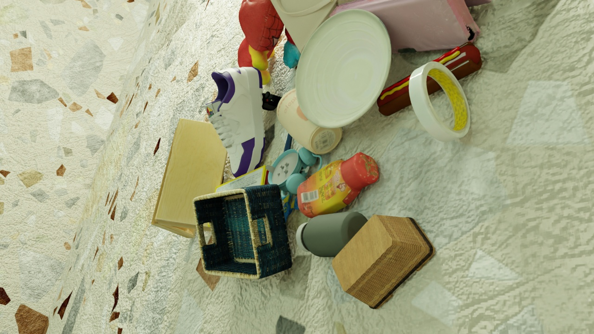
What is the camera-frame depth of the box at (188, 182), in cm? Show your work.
Edges: (207, 122), (177, 234)
Physical size across the view ≈ 27.3 cm
Size in the image = √((207 - 177)² + (234 - 122)²) = 116 px
Focal length ≈ 430 px
Depth = focal length × physical size / size in the image = 430 × 27.3 / 116 = 101.2 cm
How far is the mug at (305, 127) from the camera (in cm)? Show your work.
Edges: (279, 101), (334, 148)
Physical size across the view ≈ 12.2 cm
Size in the image = √((334 - 279)² + (148 - 101)²) = 72 px
Depth = focal length × physical size / size in the image = 430 × 12.2 / 72 = 72.9 cm
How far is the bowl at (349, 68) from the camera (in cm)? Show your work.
Edges: (343, 11), (343, 126)
Physical size across the view ≈ 17.4 cm
Size in the image = 126 - 11 = 115 px
Depth = focal length × physical size / size in the image = 430 × 17.4 / 115 = 65.1 cm
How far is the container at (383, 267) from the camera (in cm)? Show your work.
Edges: (345, 291), (417, 222)
Physical size across the view ≈ 12.0 cm
Size in the image = √((417 - 345)² + (291 - 222)²) = 100 px
Depth = focal length × physical size / size in the image = 430 × 12.0 / 100 = 51.6 cm
